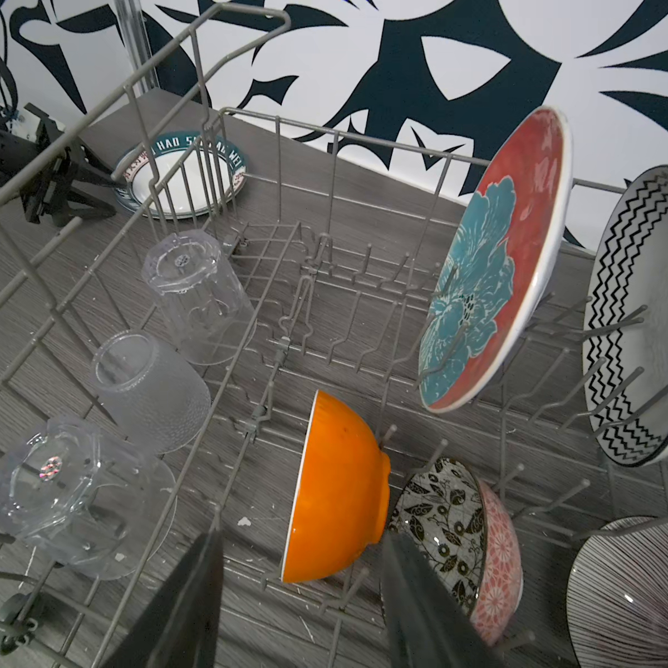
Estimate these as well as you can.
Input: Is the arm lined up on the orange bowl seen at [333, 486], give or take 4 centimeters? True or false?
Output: false
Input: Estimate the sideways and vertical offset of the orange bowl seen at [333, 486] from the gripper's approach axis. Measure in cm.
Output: right 1.2 centimeters, then down 7.3 centimeters
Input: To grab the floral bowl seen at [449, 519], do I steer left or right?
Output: right
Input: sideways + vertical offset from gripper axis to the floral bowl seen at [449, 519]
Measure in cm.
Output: right 9.2 centimeters, then down 12.5 centimeters
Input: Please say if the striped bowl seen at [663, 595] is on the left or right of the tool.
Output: right
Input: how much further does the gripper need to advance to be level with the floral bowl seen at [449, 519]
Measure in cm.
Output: approximately 11.1 centimeters
